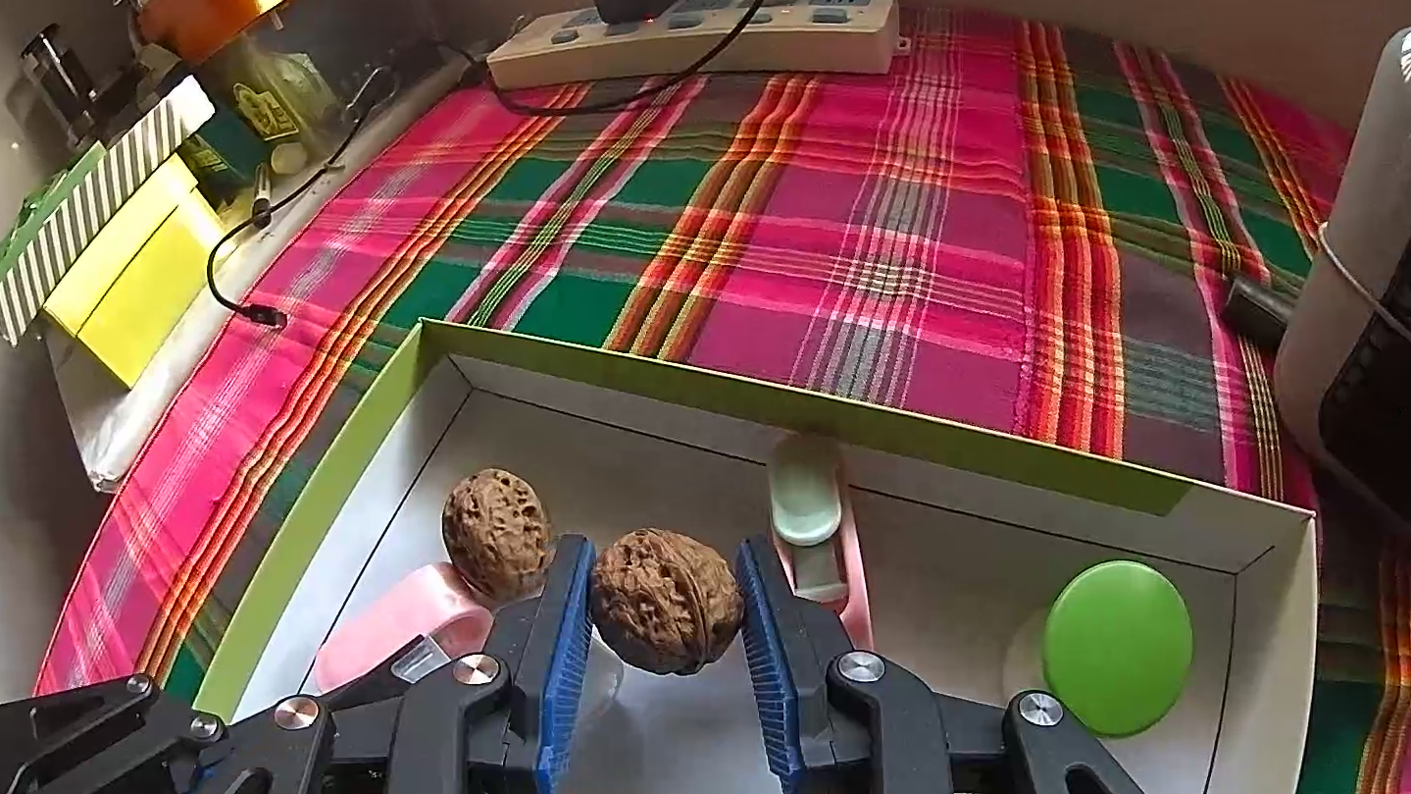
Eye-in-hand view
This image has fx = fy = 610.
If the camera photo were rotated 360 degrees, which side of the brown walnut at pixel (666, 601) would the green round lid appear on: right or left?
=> right
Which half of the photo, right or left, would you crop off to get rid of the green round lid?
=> right
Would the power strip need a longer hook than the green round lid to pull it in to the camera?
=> yes
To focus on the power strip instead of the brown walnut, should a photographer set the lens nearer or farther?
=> farther
